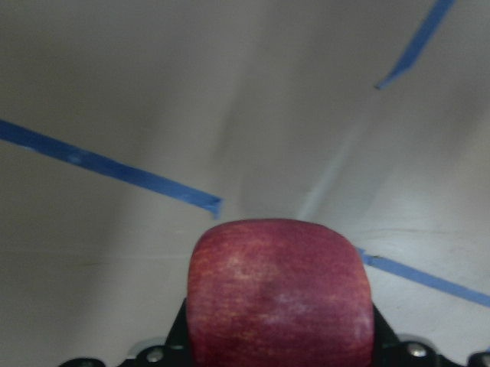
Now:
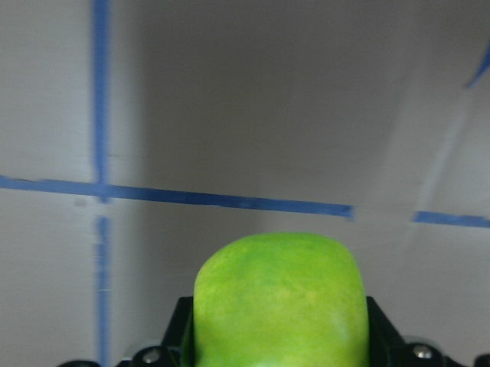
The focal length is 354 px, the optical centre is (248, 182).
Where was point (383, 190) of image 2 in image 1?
[339, 217]
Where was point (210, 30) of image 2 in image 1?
out of view
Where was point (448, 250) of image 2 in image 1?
[389, 301]
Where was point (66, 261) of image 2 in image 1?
out of view
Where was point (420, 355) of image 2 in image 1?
on the gripper
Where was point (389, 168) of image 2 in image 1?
[352, 191]
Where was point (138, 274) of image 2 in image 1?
out of view
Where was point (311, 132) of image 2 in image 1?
[272, 122]
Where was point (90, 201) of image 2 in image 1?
out of view
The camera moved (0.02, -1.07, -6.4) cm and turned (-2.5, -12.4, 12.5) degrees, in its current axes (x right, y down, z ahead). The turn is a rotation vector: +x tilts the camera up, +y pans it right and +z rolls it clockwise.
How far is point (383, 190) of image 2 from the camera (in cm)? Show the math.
Match in image 1: (339, 217)
Lens distortion: small
Without the rotation = (339, 217) rotated by (2.5, 12.4, -12.5) degrees = (430, 173)
Shift in x = 430 − 383 = 47 px
Pixels from centre = 430 − 248 = 182 px
Depth = (focal length × move right − pixels from centre × move ahead) / shift = (354 × 0.02 − 182 × (-6.4)) / 47 = (7.08 − (-1164.8)) / 47 = 1171.88 / 47 = 24.9 cm
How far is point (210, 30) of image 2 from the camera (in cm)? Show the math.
Match in image 1: out of view, so can't triangulate
Depth by eye ≈ 20.8 cm
